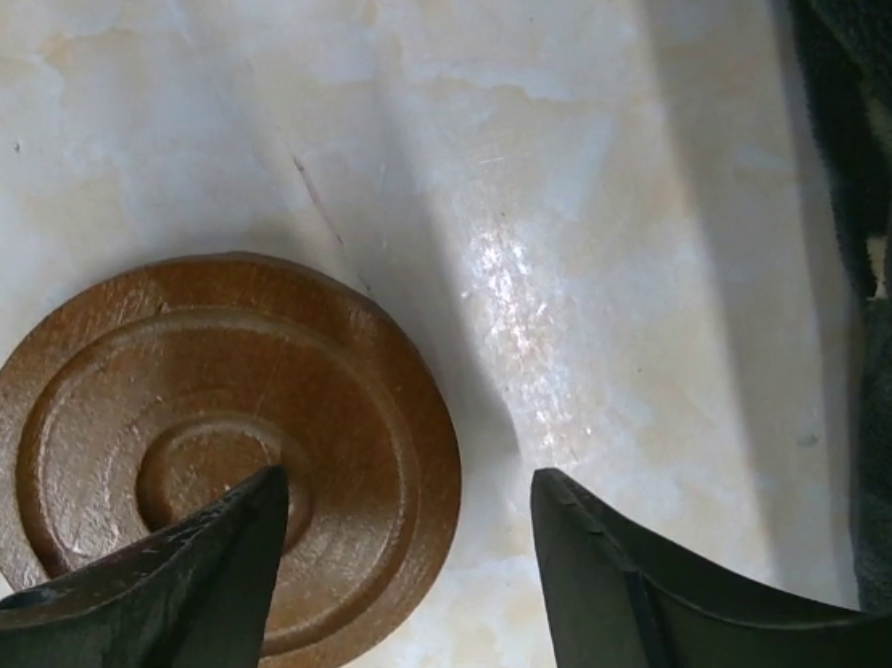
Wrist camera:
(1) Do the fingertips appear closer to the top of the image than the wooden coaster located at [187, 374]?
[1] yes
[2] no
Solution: 2
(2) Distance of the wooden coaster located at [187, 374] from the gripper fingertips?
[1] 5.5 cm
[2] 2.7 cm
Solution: 1
